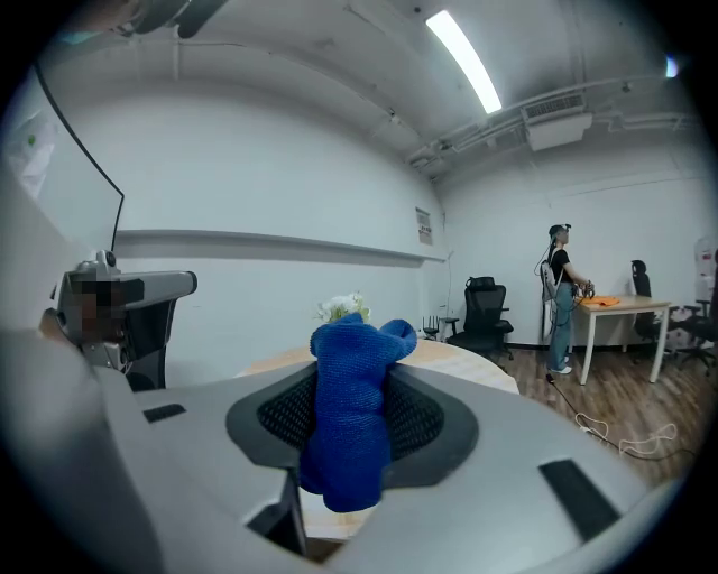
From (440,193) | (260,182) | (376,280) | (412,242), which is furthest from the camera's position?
(440,193)

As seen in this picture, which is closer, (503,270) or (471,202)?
(503,270)

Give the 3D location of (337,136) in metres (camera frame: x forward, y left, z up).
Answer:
(1.503, 0.227, 1.566)

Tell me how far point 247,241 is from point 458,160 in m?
3.253

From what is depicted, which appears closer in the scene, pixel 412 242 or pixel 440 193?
pixel 412 242

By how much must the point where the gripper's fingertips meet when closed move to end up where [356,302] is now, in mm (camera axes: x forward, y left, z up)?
(377, -2, -10)

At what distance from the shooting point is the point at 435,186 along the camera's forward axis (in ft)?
8.918

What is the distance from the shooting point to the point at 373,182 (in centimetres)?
177.0

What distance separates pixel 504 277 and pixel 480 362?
7.535ft

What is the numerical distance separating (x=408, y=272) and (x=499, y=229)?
1.573 meters

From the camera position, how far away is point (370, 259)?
1.885 metres

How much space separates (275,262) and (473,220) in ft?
9.321

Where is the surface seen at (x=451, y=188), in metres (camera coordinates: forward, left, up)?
(2.512, -1.622, 1.589)

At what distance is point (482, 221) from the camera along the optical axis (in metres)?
2.211

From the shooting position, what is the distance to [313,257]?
1.492 meters

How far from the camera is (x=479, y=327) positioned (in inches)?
66.44

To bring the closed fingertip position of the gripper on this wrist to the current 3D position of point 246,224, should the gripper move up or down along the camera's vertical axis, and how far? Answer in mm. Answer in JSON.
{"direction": "up", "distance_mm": 442}

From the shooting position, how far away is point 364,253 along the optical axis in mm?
1835

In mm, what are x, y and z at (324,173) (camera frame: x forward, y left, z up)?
(1411, 310, 1000)

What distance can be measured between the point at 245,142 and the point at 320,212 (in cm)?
87.4

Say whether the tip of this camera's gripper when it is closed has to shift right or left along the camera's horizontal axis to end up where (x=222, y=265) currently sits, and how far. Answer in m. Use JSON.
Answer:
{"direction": "left", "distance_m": 0.990}

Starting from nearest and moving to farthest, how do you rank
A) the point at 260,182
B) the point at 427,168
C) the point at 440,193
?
1. the point at 260,182
2. the point at 427,168
3. the point at 440,193

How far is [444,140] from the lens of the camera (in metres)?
1.670

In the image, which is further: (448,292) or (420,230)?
(448,292)

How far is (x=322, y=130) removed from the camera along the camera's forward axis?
4.590 feet

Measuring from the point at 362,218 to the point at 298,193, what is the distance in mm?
670

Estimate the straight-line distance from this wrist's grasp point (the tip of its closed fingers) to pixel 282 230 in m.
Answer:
1.288
